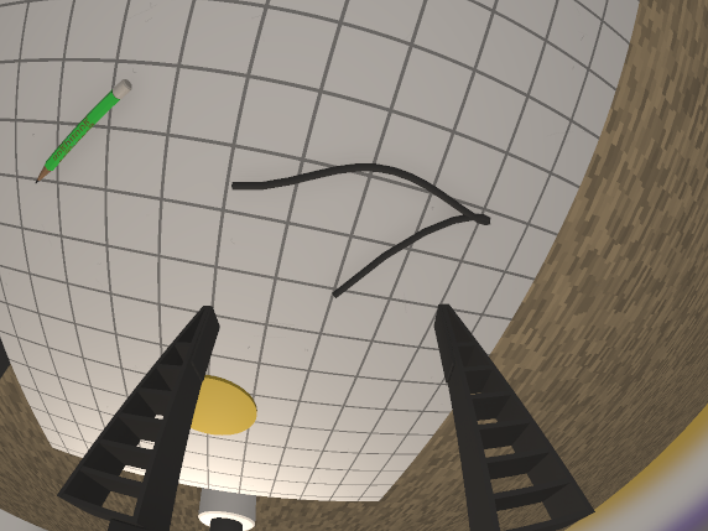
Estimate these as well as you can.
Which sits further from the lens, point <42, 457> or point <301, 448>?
point <42, 457>
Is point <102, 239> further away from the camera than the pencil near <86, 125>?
yes
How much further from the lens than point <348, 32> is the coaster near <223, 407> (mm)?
132mm
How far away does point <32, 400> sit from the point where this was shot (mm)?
290mm
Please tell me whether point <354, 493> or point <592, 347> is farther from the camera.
point <592, 347>
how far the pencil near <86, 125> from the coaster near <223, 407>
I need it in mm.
267mm
